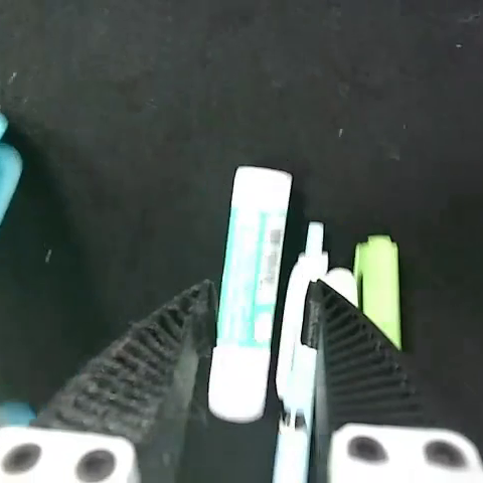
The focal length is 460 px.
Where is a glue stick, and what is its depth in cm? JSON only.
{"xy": [260, 190], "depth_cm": 15.7}
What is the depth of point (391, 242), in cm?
16.6
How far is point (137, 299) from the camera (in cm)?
17.8
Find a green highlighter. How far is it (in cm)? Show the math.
Pixel: (376, 256)
Edges: (360, 293), (398, 291)
Span in pixels = sqrt((398 - 360)**2 + (293 - 291)**2) = 38 px
Physical span ~ 1.3 cm
Distance from the camera = focal length * physical span / span in pixels = 460 * 1.3 / 38 = 15.7 cm
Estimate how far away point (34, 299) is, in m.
0.184
